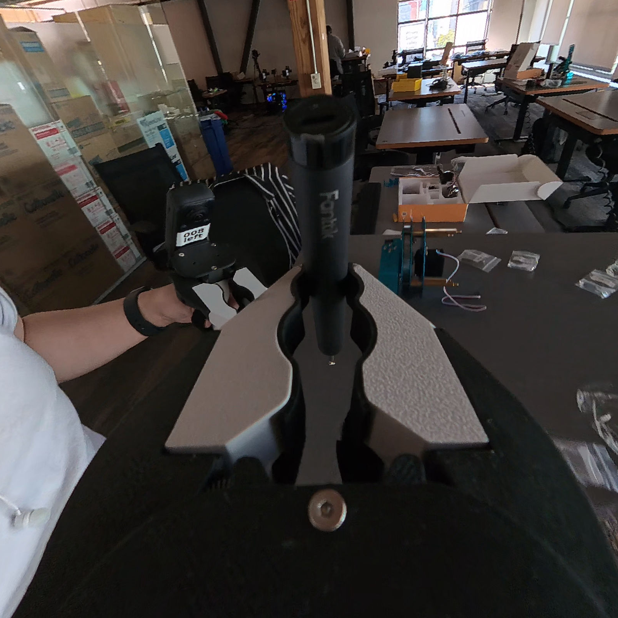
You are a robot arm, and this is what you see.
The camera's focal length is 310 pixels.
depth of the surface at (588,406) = 31 cm
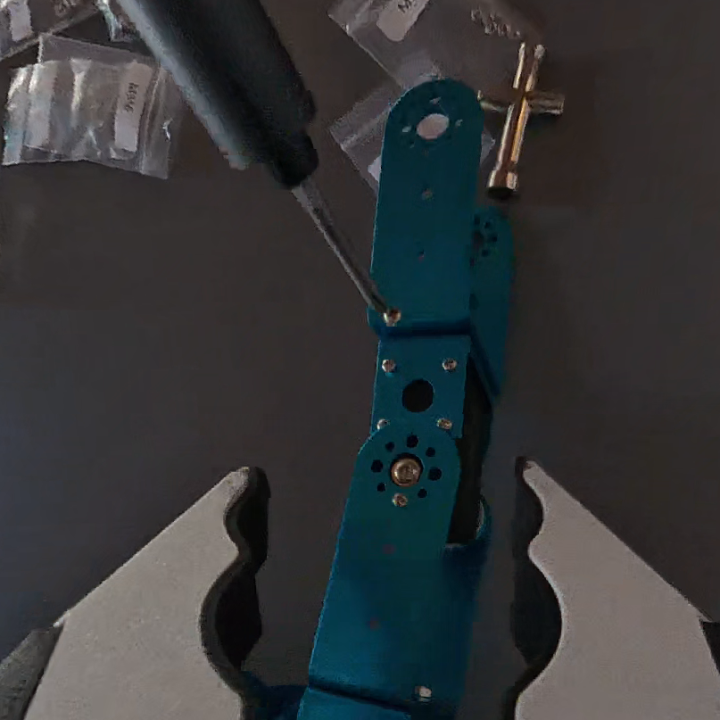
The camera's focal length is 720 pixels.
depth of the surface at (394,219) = 19 cm
